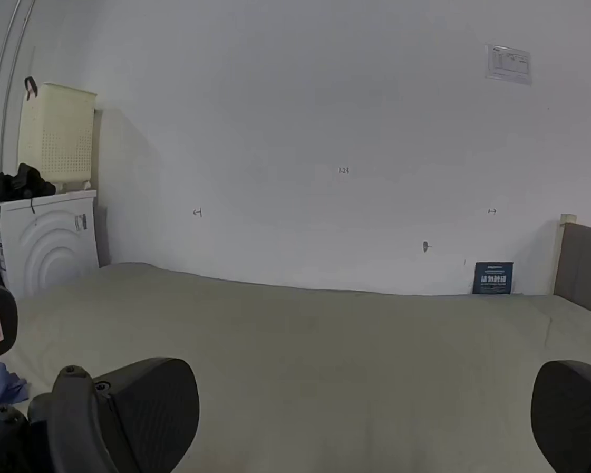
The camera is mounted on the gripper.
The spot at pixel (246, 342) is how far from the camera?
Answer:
77.5 cm
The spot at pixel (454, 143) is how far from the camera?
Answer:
100.1 cm
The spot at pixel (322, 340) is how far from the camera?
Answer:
78.2 cm
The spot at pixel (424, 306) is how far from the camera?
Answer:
94.9 cm
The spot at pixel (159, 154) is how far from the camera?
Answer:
133.4 cm
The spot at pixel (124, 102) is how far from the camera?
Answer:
135.4 cm
